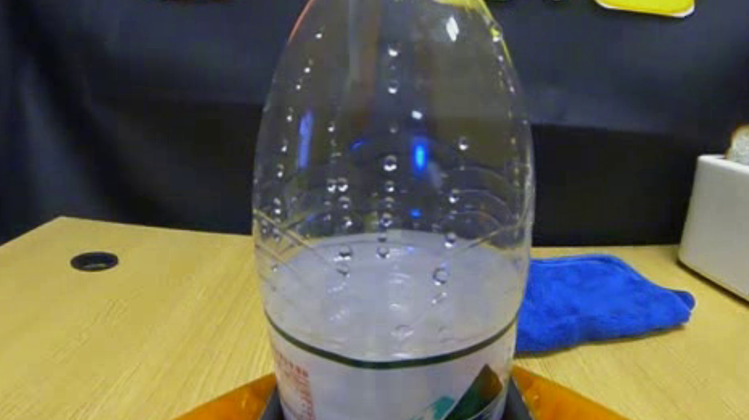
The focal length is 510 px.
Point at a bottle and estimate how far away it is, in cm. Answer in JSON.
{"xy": [390, 184], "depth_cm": 8.7}
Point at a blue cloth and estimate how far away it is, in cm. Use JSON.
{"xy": [590, 300], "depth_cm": 39.4}
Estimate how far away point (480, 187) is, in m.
0.09
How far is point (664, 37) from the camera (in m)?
0.58
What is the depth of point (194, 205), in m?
0.64
